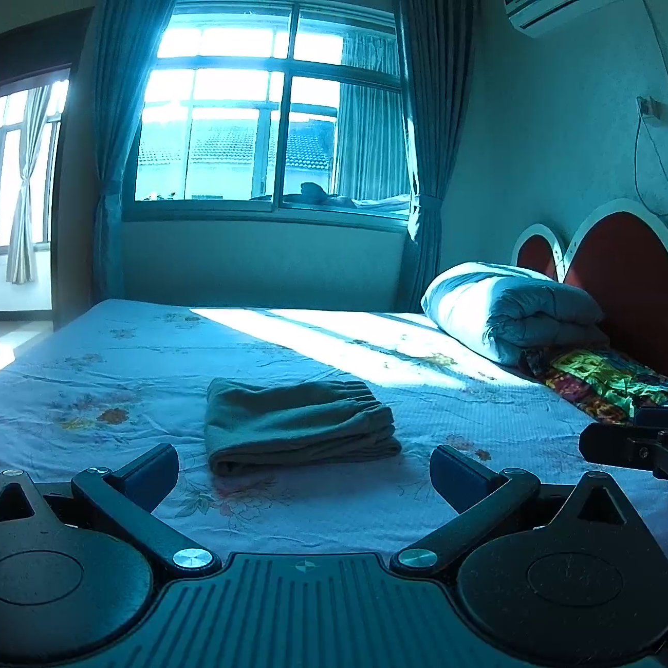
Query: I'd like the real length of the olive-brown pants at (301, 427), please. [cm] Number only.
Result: 28.7
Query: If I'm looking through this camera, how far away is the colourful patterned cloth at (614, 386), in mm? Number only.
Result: 729
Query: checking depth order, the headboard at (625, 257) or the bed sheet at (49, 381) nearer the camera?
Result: bed sheet
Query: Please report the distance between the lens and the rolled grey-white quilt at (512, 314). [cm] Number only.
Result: 100.4
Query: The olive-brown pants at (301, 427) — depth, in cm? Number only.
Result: 56.8
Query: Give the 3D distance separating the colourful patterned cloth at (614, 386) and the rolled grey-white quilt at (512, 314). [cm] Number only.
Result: 37.9
